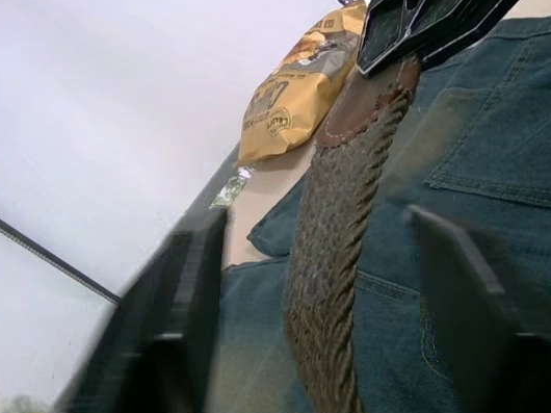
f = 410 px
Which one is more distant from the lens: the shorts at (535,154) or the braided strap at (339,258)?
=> I think the shorts.
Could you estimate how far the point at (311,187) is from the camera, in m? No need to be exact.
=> That's 0.11 m.
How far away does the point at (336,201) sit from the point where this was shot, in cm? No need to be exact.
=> The camera is 9 cm from the point at (336,201).
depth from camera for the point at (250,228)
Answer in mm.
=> Close to 501 mm.
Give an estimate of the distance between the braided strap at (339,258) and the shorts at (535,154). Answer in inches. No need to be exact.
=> Straight line: 8 in.
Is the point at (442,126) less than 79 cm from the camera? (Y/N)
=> Y
